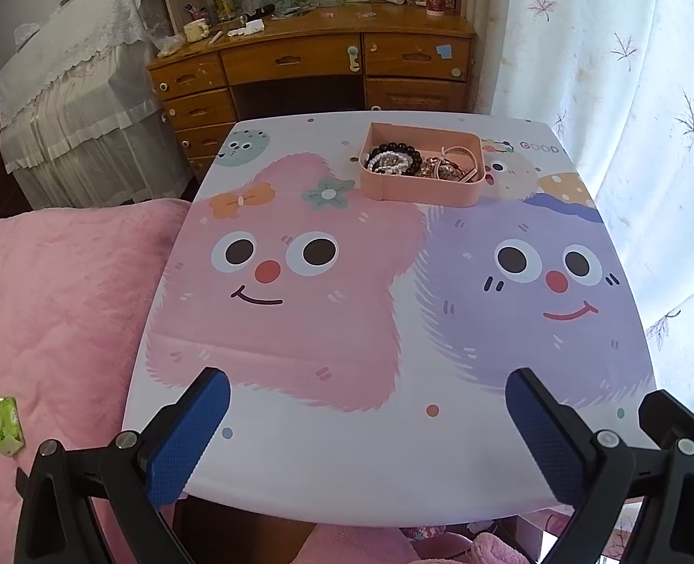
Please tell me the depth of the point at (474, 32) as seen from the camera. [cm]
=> 73.0 centimeters.
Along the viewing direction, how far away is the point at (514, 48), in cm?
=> 49.1 centimeters.
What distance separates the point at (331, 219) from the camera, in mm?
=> 447 millimeters.
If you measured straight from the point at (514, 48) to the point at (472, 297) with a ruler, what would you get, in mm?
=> 559 millimeters.
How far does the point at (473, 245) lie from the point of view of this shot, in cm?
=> 40.2 centimeters.
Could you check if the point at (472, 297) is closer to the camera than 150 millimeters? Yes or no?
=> No.
